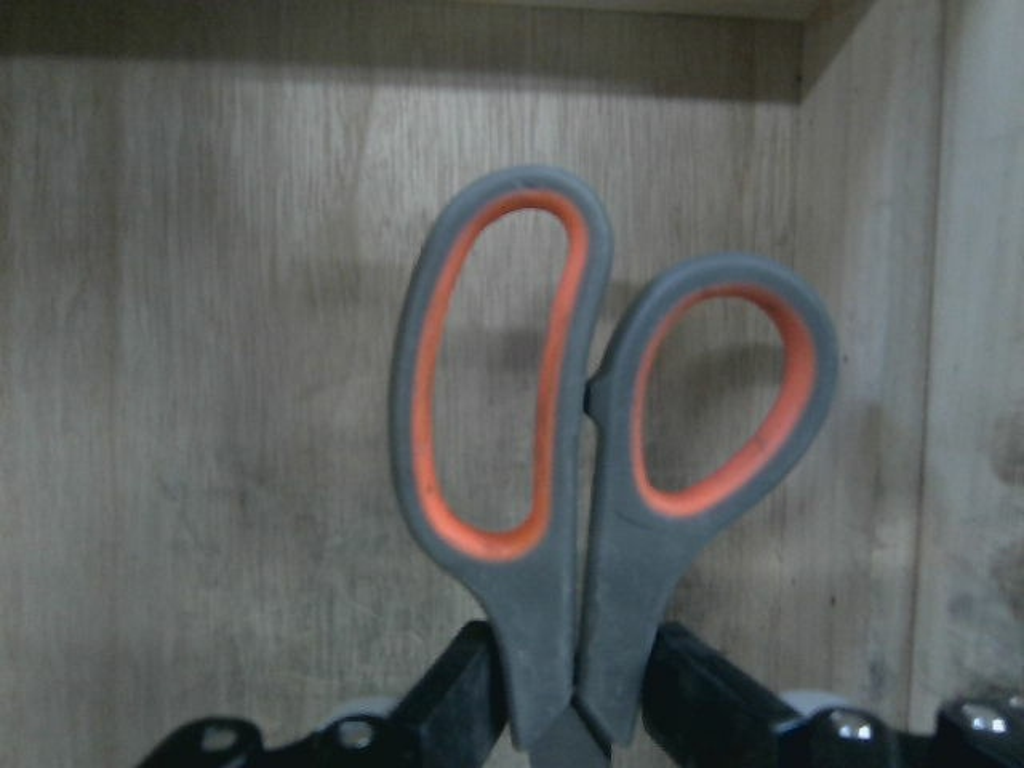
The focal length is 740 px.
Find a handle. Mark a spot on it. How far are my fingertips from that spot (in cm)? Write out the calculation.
Where the fingertips would meet: at (570, 654), depth ≈ 16.0 cm
Handle: at (520, 572), depth ≈ 13.2 cm
Forward = object depth - fingertip depth = 13.2 - 16.0 = -2.8 cm
Right of the fingertips ≈ -1.1 cm
Down from the fingertips ≈ -2.5 cm
Distance = √(forward² + right² + down²) = √((-2.8)² + (-1.1)² + (-2.5)²) = 3.9 cm
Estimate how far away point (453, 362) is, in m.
0.17
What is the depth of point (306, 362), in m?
0.17
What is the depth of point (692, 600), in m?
0.18
